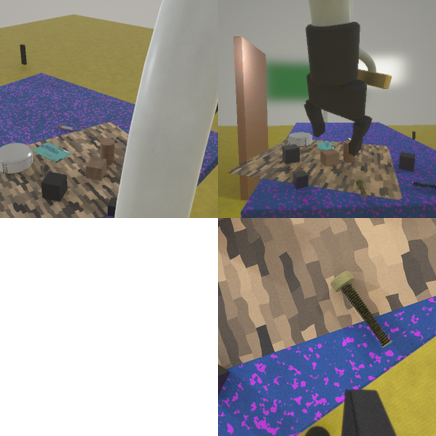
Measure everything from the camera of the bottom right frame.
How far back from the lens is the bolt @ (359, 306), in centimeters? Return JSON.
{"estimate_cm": 19.3}
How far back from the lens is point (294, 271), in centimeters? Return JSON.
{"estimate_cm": 21.2}
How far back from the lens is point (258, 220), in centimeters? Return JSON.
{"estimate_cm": 21.7}
